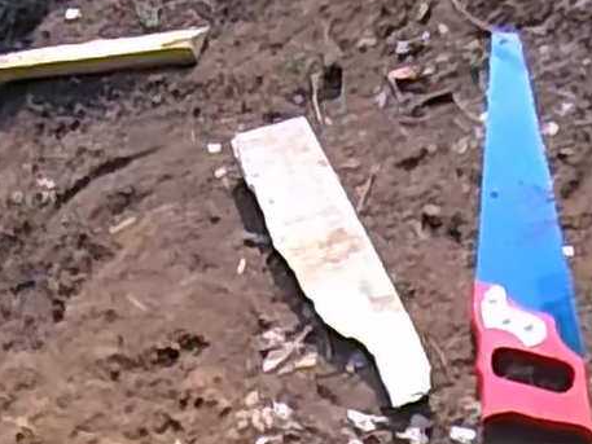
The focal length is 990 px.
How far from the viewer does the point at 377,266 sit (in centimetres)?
94.6

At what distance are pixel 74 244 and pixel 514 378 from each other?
0.496 m

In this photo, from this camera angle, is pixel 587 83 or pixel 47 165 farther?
pixel 47 165

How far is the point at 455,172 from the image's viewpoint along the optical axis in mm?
1024

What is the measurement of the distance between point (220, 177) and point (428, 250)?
0.245m

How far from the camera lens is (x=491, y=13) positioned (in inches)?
45.78

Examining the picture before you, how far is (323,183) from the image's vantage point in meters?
1.017

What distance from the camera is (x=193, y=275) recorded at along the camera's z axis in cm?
99.4

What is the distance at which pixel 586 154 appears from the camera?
102.6 cm

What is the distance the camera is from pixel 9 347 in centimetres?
103.0

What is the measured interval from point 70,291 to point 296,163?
0.904 ft

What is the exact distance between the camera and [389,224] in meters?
0.997

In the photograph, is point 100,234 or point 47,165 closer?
point 100,234

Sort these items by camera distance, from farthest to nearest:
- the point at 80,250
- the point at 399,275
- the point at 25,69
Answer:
the point at 25,69 > the point at 80,250 > the point at 399,275

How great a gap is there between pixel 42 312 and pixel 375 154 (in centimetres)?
39.2

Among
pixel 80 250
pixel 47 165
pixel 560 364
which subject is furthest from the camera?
pixel 47 165

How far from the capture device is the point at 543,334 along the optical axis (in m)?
0.880

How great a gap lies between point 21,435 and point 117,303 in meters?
0.163

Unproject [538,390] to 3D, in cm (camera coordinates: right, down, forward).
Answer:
(20.3, 14.2, 85.4)

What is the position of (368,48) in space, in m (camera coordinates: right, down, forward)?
(0.082, -0.199, 1.163)

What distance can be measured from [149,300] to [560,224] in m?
0.404

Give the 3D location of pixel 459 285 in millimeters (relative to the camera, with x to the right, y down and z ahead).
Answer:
(151, 59, 939)
